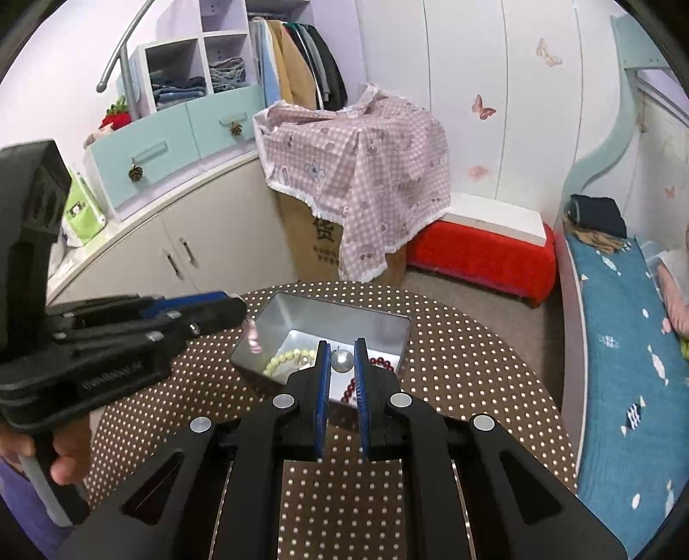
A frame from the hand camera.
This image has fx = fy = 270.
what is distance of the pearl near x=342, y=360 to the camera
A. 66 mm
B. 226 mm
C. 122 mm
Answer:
C. 122 mm
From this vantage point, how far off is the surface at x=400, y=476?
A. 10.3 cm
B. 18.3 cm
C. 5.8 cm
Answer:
B. 18.3 cm
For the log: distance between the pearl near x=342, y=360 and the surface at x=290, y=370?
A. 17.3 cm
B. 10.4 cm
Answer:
A. 17.3 cm
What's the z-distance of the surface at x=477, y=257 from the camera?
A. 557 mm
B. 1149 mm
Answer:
B. 1149 mm
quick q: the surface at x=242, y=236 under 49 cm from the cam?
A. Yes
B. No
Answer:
B. No
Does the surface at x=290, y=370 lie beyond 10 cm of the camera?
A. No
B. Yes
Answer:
B. Yes
